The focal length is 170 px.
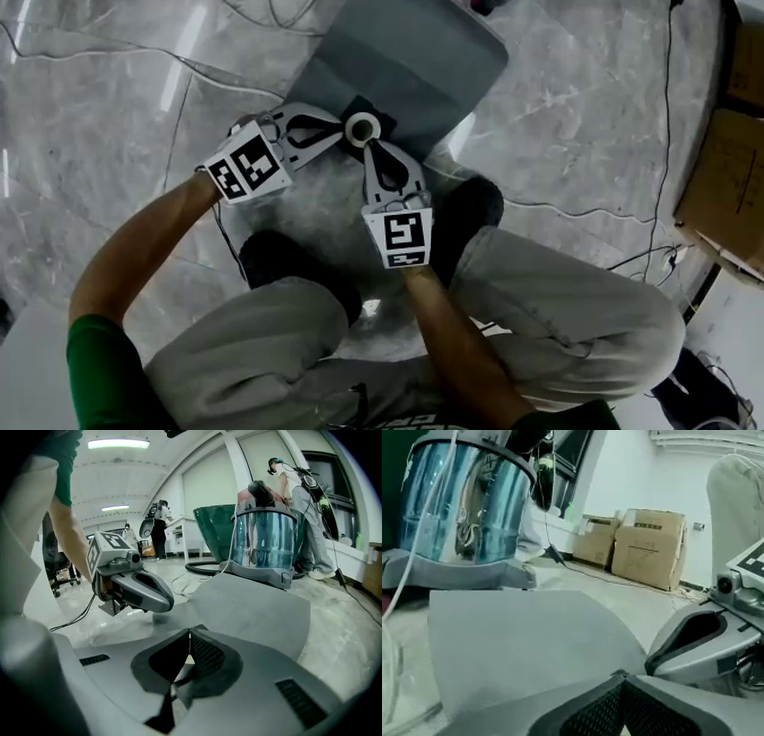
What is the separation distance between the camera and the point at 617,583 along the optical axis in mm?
1124

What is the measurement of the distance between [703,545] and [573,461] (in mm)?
2268

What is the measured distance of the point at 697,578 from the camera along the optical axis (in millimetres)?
2242

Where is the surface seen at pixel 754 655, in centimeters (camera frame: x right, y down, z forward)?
(17.6, 7.3, 9.9)

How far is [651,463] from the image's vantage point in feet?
8.33

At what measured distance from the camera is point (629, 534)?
143.5 centimetres

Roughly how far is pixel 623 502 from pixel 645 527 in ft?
4.15

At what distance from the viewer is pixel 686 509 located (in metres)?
2.31

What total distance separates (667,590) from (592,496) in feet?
4.62

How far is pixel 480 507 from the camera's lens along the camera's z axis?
0.32 m

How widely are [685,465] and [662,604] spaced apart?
10.062 ft

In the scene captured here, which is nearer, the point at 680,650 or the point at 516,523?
the point at 680,650

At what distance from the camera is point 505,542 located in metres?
0.39

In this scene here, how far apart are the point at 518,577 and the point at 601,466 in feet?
6.80

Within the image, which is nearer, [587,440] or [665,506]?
[587,440]

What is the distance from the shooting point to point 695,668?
10.4 centimetres

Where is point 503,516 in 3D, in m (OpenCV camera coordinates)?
(-0.152, -0.140, 0.361)

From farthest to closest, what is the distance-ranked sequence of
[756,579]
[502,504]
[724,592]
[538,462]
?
[538,462], [502,504], [724,592], [756,579]

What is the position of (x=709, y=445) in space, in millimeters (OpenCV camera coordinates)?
(1987, -2323, 1748)

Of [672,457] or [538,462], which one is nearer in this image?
[538,462]

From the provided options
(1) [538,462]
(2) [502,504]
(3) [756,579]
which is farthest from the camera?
(1) [538,462]

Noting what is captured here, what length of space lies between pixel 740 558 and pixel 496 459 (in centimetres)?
43.2

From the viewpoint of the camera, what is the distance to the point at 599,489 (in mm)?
1960
